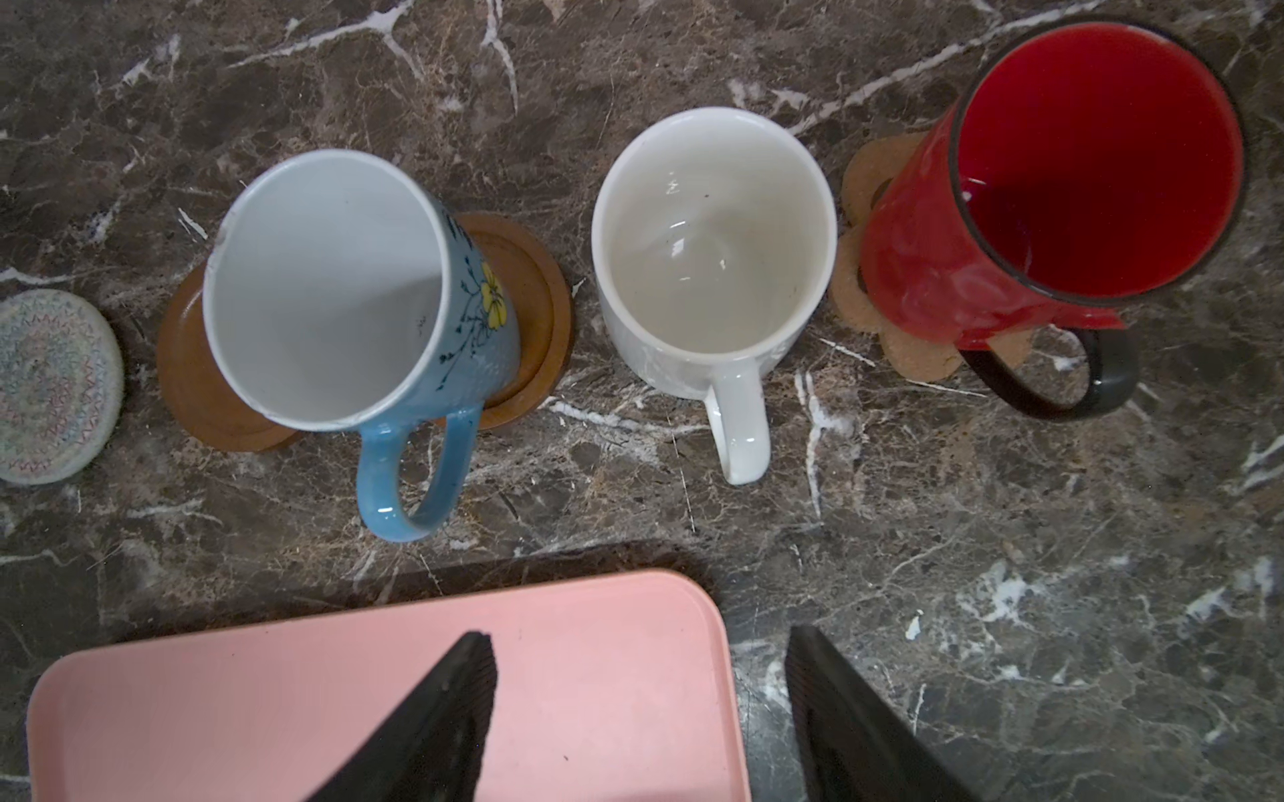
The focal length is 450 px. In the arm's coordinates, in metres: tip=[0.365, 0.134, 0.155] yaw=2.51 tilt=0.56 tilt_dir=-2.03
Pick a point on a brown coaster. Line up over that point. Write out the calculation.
Brown coaster: at (523, 265)
Where the gripper would land: (667, 524)
Offset right in the picture: about -0.074 m
Offset up in the picture: about 0.128 m
Picture right, in the arm's axes = (cos(yaw), sin(yaw)) = (cos(2.51), sin(2.51)) = (-0.807, 0.590)
Picture up, in the arm's axes = (-sin(yaw), cos(yaw)) = (-0.590, -0.807)
Move = offset right * picture right + offset up * picture up = -0.074 * (-0.807, 0.590) + 0.128 * (-0.590, -0.807) = (-0.016, -0.147) m
New position = tip + move = (0.365, 0.134) + (-0.016, -0.147) = (0.349, -0.013) m
Distance to move = sqrt((-0.016)^2 + (-0.147)^2) = 0.148 m
Lined up before the move (within 0.02 m)? 0.148 >= 0.02, so no
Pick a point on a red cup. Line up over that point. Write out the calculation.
Red cup: at (1067, 193)
Where the gripper would land: (667, 524)
Offset right in the picture: about 0.171 m
Offset up in the picture: about 0.137 m
Picture right, in the arm's axes = (cos(yaw), sin(yaw)) = (cos(2.51), sin(2.51)) = (-0.807, 0.590)
Picture up, in the arm's axes = (-sin(yaw), cos(yaw)) = (-0.590, -0.807)
Move = offset right * picture right + offset up * picture up = 0.171 * (-0.807, 0.590) + 0.137 * (-0.590, -0.807) = (-0.219, -0.010) m
New position = tip + move = (0.365, 0.134) + (-0.219, -0.010) = (0.146, 0.124) m
Distance to move = sqrt((-0.219)^2 + (-0.010)^2) = 0.219 m
Lined up before the move (within 0.02 m)? 0.219 >= 0.02, so no
